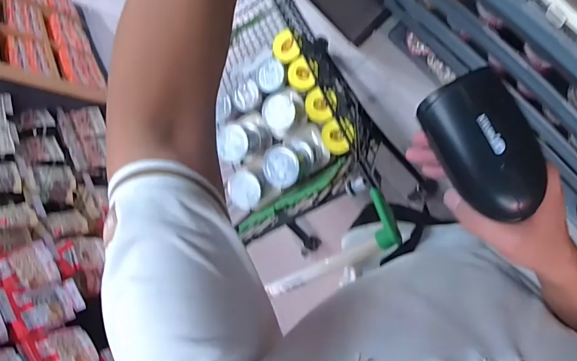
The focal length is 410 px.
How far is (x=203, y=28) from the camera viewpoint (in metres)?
0.234

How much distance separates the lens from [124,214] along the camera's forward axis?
8.07 inches

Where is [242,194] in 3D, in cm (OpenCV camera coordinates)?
(-11.0, 3.4, 96.3)

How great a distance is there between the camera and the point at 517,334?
256mm

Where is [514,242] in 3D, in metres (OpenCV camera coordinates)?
(0.149, 0.046, 0.241)

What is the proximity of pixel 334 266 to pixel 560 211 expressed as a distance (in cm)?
42.5

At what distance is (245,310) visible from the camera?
0.761ft

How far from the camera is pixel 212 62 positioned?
0.842 ft

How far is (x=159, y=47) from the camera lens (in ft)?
0.730

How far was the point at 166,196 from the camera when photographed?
21.2cm

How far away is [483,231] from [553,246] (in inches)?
2.57

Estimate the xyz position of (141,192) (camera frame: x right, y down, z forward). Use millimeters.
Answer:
(-81, 8, 211)

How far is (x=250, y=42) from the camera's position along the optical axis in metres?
1.238

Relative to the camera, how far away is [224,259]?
0.746ft
